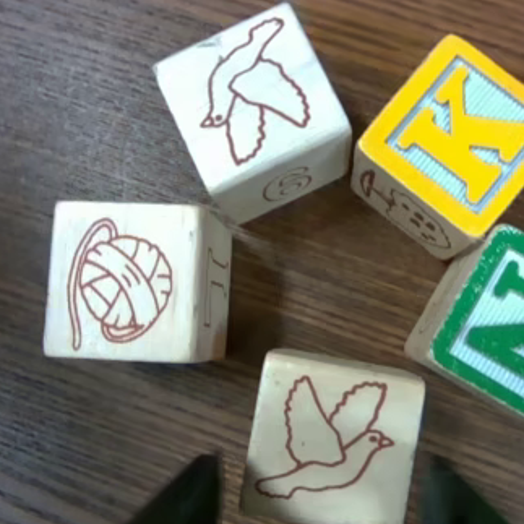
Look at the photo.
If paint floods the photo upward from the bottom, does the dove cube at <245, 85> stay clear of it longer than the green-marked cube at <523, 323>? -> Yes
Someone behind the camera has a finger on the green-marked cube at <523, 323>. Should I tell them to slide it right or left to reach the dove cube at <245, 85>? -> Left
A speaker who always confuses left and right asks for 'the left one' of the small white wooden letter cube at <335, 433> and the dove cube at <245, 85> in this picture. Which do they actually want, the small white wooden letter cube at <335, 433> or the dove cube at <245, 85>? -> The small white wooden letter cube
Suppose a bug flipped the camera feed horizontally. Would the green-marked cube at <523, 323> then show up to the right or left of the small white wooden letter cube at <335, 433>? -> Left
